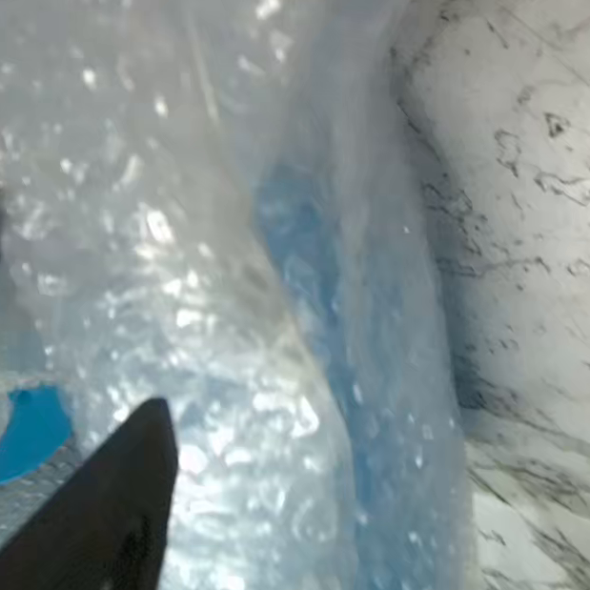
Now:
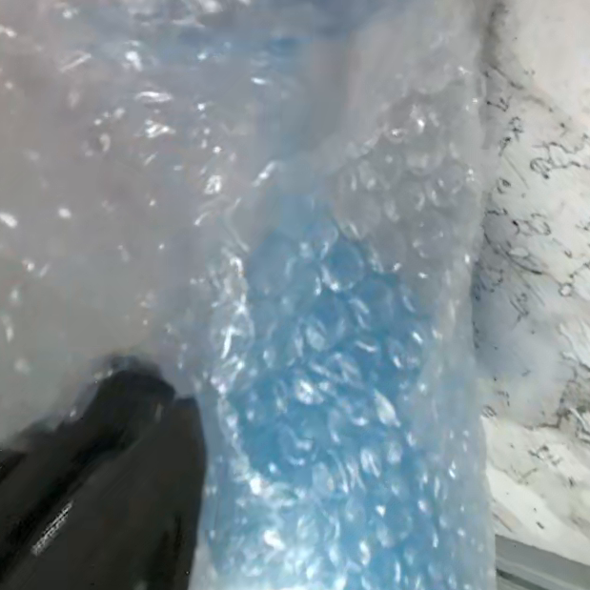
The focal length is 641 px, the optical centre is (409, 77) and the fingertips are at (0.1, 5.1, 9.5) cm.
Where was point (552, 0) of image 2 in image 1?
[476, 72]
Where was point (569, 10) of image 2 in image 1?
[488, 88]
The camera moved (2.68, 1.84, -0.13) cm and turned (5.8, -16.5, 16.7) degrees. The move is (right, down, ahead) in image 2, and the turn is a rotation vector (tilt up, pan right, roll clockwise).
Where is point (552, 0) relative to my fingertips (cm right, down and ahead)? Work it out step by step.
In image 1: (476, 72)
Lens distortion: small
Corrected for the turn = (476, 72) rotated by (-5.8, 16.5, -16.7) degrees = (677, 90)
Disparity in x = 677 - 552 = 125 px
Pixels from centre = 677 - 409 = 268 px
Depth = (focal length * move right - pixels from centre * move ahead) / disparity = (641 * 2.68 - 268 * (-0.13)) / 125 = (1717.88 - (-34.84)) / 125 = 1752.72 / 125 = 14.0 cm
Right of the camera = (x - centre x) * depth / focal length = (552 - 409) * 14.0 / 641 = 3.1 cm
Down from the camera = (y - centre y) * depth / focal length = (0 - 77) * 14.0 / 641 = -1.7 cm
From the fingertips = (right, down, depth) - fingertips = (3.1, -1.7, 14.0) - (0.1, 5.1, 9.5) = (3.0, -6.8, 4.5) cm
Would closing now pinch that exact spot? no
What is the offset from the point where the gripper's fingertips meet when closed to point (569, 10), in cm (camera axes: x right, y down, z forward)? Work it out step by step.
In image 1: (488, 88)
Lens distortion: small
Corrected for the turn = (488, 88) rotated by (-5.8, 16.5, -16.7) degrees = (696, 103)
Disparity in x = 696 - 569 = 127 px
Pixels from centre = 696 - 409 = 287 px
Depth = (focal length * move right - pixels from centre * move ahead) / disparity = (641 * 2.68 - 287 * (-0.13)) / 127 = (1717.88 - (-37.31)) / 127 = 1755.19 / 127 = 13.8 cm
Right of the camera = (x - centre x) * depth / focal length = (569 - 409) * 13.8 / 641 = 3.4 cm
Down from the camera = (y - centre y) * depth / focal length = (10 - 77) * 13.8 / 641 = -1.4 cm
From the fingertips = (right, down, depth) - fingertips = (3.4, -1.4, 13.8) - (0.1, 5.1, 9.5) = (3.3, -6.5, 4.3) cm
Would closing now pinch that exact spot? no
